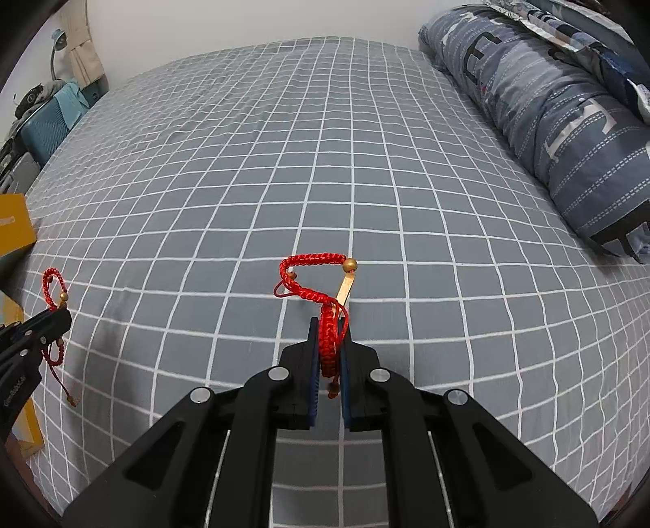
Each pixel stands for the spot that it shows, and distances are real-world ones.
the point at (484, 85) ↔ the point at (170, 164) distance: 24.6 in.
sensor-to-point at (295, 472) distance: 4.9 in.
the point at (259, 325) depth from viewpoint: 7.1 in.
the point at (327, 275) range from camera: 8.2 in.
camera-to-point at (170, 164) distance: 12.2 in.
